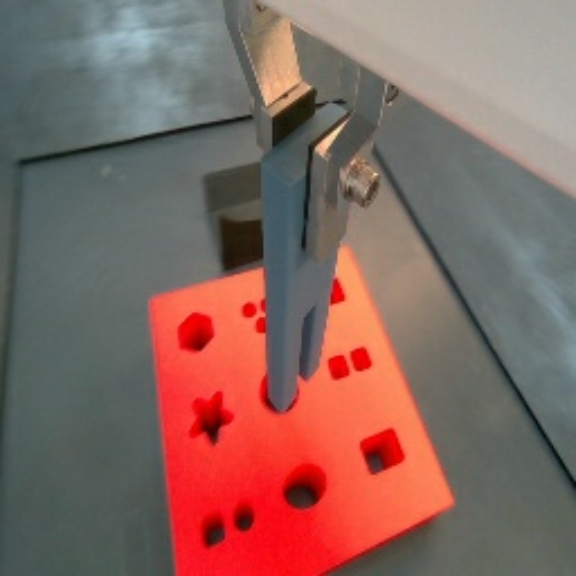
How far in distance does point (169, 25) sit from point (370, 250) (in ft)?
1.814

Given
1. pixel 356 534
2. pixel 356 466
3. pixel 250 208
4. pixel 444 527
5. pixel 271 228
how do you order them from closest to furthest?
1. pixel 271 228
2. pixel 356 534
3. pixel 356 466
4. pixel 444 527
5. pixel 250 208

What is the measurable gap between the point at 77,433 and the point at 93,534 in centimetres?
7.6

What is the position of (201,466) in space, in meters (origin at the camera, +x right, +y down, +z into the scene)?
(-0.067, 0.111, 0.293)

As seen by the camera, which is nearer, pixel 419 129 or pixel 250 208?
pixel 250 208

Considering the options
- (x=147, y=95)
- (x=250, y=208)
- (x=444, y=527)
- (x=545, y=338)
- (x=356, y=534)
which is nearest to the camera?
(x=356, y=534)

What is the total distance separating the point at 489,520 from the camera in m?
0.338

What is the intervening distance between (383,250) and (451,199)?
0.114m

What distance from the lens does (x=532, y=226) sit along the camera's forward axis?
0.423 m

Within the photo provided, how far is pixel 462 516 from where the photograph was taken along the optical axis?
338 mm

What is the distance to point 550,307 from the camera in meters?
0.396

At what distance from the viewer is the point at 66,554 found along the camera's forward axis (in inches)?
11.79

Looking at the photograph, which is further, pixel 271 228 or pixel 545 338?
pixel 545 338

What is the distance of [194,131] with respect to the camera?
22.57 inches

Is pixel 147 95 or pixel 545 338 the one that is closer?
pixel 545 338

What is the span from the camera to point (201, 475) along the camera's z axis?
290 mm

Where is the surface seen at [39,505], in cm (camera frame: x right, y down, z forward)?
(-21.8, 14.5, 31.5)

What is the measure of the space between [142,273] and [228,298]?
13.6cm

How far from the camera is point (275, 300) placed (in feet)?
0.530

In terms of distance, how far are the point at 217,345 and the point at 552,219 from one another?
0.402 meters

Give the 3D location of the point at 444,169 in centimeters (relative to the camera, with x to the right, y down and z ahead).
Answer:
(23.9, -13.2, 51.3)

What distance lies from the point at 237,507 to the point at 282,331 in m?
0.167

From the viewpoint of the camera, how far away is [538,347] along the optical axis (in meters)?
0.395
